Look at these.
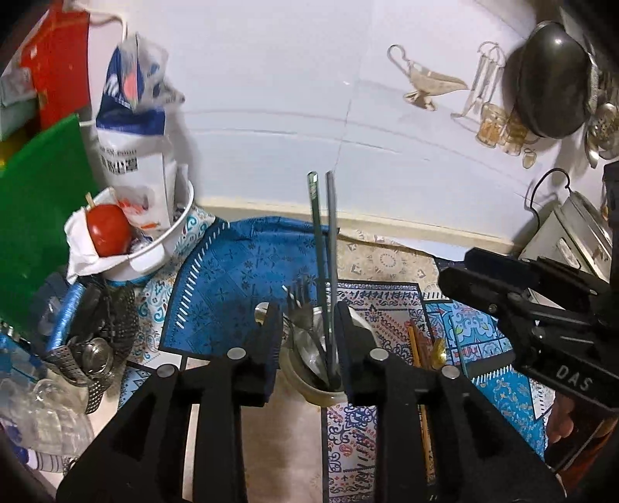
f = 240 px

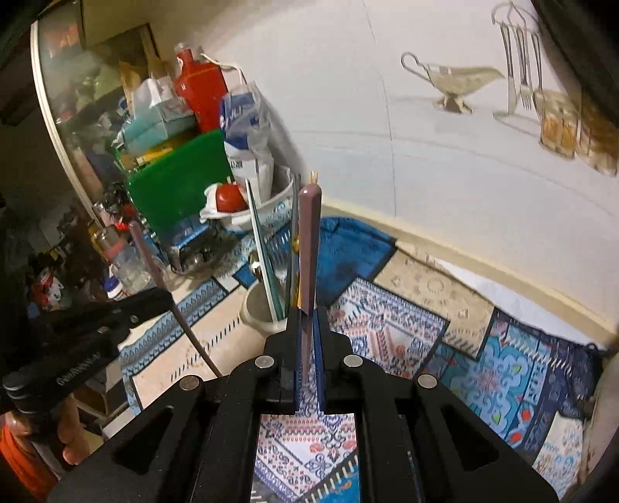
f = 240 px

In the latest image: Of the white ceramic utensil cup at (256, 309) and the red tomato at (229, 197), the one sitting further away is the red tomato.
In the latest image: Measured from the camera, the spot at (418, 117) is 10.1 inches away.
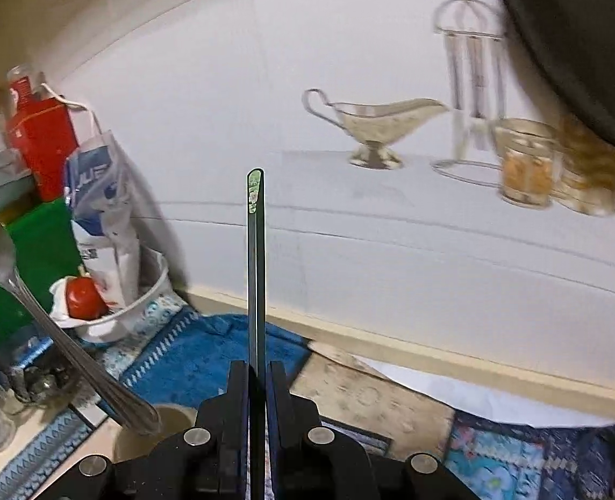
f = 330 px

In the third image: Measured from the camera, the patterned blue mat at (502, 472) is 10.1 inches away.
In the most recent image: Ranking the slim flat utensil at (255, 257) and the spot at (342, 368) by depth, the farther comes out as the spot at (342, 368).
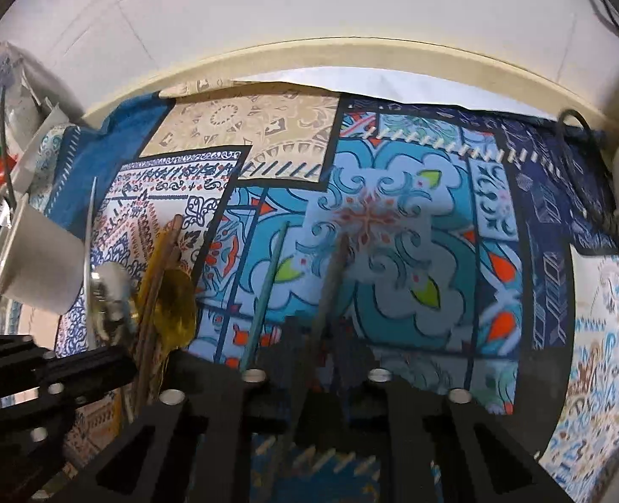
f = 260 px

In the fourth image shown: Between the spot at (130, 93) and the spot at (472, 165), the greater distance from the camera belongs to the spot at (130, 93).
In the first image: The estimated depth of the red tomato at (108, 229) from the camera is 8.1 inches.
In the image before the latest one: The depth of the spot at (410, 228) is 12.8 inches.
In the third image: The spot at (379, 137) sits 11.5 inches from the camera.
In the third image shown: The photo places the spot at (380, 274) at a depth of 14.5 inches.
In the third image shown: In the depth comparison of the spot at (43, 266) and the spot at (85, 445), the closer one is the spot at (85, 445).
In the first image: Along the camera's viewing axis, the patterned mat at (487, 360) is 11.2 inches out.
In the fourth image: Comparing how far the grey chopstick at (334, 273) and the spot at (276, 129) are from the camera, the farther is the spot at (276, 129).
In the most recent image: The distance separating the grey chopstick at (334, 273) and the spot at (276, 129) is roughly 5.1 inches.
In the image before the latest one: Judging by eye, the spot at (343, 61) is 10.5 inches from the camera.
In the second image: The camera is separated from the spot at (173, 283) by 20.1 inches.
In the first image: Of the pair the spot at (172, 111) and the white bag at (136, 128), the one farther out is the spot at (172, 111).
